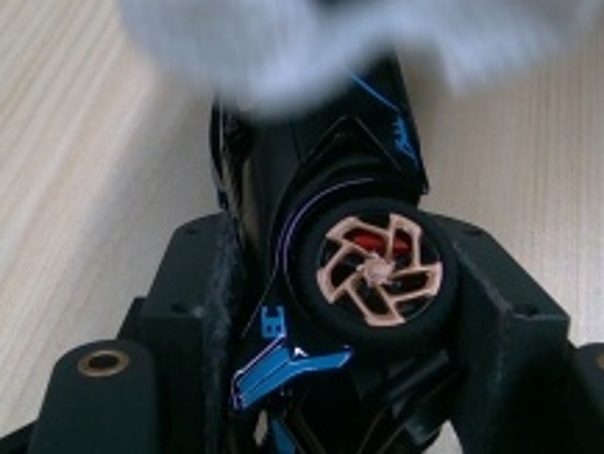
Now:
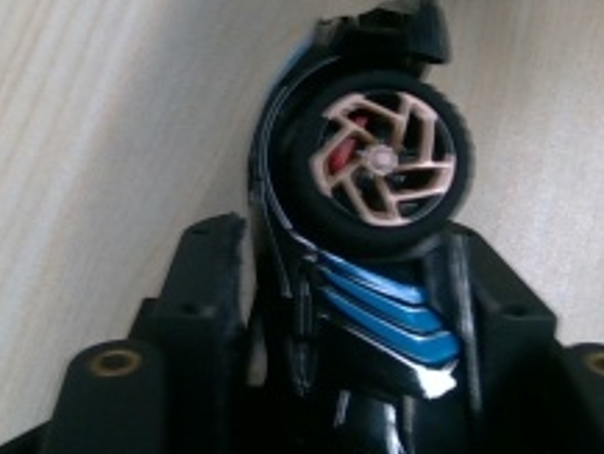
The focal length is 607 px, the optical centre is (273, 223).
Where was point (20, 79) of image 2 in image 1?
[14, 112]
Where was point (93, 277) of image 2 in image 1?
[64, 247]
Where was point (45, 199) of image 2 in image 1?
[28, 193]
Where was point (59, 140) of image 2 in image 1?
[43, 151]
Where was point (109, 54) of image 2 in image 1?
[87, 93]
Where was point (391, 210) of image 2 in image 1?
moved
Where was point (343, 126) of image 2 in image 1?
moved
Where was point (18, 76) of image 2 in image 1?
[12, 110]
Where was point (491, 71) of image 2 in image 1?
hidden
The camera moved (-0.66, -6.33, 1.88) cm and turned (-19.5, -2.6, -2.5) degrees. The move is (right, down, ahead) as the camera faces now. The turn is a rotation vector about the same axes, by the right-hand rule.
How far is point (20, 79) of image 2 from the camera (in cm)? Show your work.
In image 1: (14, 112)
Lens distortion: small
Corrected for the turn = (14, 112) rotated by (19.5, 2.6, 2.5) degrees = (24, -133)
Disparity in y = -133 - 79 = -212 px
Pixels from centre = -133 - 223 = -356 px
Depth = (focal length * move down - pixels from centre * move ahead) / disparity = (607 * (-6.33) - (-356) * 1.88) / (-212) = (-3842.31 - (-669.28)) / (-212) = -3173.03 / (-212) = 15.0 cm
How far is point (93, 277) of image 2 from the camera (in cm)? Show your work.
In image 1: (64, 247)
Lens distortion: small
Corrected for the turn = (64, 247) rotated by (19.5, 2.6, 2.5) degrees = (89, 27)
Disparity in y = 27 - 277 = -250 px
Pixels from centre = 27 - 223 = -196 px
Depth = (focal length * move down - pixels from centre * move ahead) / disparity = (607 * (-6.33) - (-196) * 1.88) / (-250) = (-3842.31 - (-368.48)) / (-250) = -3473.83 / (-250) = 13.9 cm
